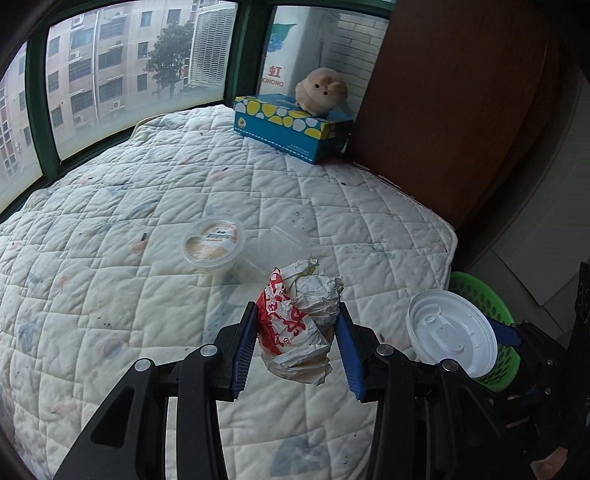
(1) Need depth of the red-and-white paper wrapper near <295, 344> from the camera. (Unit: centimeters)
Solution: It's about 9.8 centimeters away.
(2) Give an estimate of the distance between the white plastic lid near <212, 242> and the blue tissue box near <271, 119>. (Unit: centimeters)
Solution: The distance is about 29.9 centimeters.
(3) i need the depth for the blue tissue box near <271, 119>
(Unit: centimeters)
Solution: The blue tissue box near <271, 119> sits about 38.4 centimeters away.
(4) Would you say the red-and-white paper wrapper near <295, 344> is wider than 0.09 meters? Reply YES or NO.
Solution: NO
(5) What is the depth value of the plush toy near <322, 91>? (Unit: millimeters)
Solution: Somewhere near 311 millimeters.
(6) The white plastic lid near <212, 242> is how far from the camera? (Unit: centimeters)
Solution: 21.9 centimeters, roughly.
